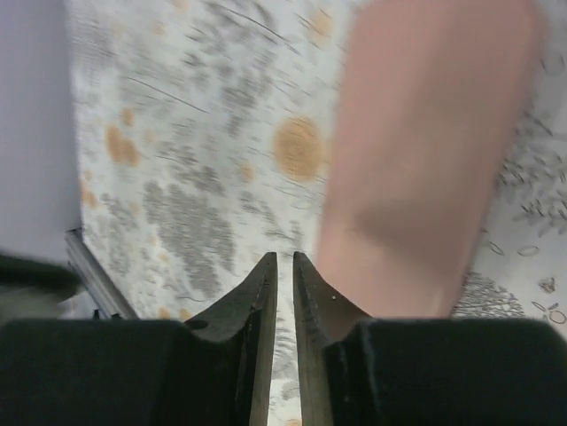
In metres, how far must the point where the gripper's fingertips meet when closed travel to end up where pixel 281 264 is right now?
0.103

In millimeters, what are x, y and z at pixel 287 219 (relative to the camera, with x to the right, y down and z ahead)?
(0, 2, 236)

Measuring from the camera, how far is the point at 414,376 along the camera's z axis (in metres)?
0.030

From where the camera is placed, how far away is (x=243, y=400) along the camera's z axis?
63mm

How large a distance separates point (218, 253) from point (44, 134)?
1.365 feet

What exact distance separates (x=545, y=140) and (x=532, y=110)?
0.041ft

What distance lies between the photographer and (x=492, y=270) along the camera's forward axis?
15.6 cm

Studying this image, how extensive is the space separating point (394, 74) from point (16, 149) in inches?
23.17

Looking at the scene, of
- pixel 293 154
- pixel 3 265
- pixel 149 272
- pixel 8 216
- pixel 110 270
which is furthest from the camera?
pixel 8 216

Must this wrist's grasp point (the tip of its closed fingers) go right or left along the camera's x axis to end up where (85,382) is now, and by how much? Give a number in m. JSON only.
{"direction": "left", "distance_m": 0.016}

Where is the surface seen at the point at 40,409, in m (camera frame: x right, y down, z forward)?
(-0.021, 0.016, 0.029)

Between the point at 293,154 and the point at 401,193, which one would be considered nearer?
the point at 401,193

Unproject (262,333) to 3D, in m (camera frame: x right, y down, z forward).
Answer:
(-0.006, 0.030, 0.091)

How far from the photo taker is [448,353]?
31 mm

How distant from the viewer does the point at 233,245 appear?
28.6 cm

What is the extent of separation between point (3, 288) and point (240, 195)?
151mm

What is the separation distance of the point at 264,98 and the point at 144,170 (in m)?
0.195

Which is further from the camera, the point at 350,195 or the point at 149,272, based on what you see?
the point at 149,272

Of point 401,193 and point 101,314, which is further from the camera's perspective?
point 101,314

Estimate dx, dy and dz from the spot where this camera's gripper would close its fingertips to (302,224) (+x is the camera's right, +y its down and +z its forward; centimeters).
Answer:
(1.2, -1.5, 7.9)

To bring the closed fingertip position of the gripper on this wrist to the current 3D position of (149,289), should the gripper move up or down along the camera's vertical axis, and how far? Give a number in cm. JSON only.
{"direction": "down", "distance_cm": 7.1}

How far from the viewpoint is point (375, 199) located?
149mm

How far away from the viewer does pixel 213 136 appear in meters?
0.271

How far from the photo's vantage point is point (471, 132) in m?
0.122

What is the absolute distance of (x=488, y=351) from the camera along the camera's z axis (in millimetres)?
31

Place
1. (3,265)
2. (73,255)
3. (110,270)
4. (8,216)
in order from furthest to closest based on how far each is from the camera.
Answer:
(73,255) → (8,216) → (110,270) → (3,265)

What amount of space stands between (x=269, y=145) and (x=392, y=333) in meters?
0.208
